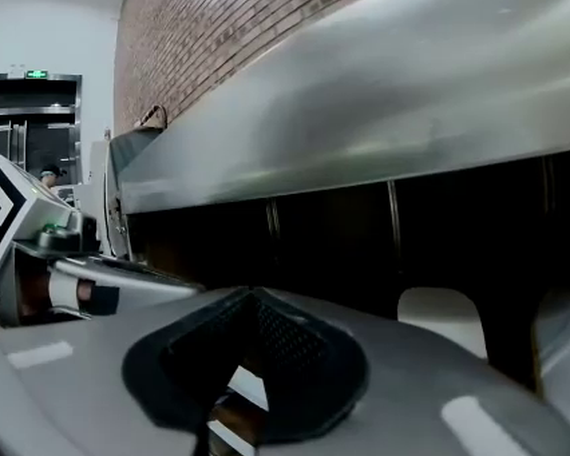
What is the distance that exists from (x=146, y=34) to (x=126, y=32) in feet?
4.259

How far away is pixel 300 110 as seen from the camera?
8.9 cm

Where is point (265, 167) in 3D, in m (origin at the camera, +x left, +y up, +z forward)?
(0.011, 0.034, 0.111)

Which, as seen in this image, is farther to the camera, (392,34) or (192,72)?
(192,72)

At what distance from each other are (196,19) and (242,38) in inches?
21.52

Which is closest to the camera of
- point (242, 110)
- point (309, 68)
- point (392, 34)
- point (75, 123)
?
point (392, 34)

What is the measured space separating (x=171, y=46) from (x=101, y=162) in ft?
4.891

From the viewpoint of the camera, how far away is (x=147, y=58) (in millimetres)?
1154

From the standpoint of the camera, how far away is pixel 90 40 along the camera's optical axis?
1443 mm

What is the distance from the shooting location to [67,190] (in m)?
1.863

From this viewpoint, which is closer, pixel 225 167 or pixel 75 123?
pixel 225 167

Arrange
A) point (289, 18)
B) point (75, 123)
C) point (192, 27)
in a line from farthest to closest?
point (75, 123) → point (192, 27) → point (289, 18)

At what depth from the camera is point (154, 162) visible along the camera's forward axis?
19.1 cm

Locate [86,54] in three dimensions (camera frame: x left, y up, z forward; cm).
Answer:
(310.6, 261.5, 148.3)

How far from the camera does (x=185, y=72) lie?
0.892 metres

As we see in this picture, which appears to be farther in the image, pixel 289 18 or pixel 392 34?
pixel 289 18

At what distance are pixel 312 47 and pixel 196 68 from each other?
1204 mm

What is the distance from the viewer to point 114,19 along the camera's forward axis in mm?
1603

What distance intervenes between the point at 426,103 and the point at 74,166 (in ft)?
11.983

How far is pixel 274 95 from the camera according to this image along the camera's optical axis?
3.65 inches

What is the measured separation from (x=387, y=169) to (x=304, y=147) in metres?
0.040

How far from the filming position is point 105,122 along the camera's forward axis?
206.3 centimetres

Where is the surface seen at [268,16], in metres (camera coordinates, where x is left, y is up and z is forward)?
(0.035, 0.820, 0.529)
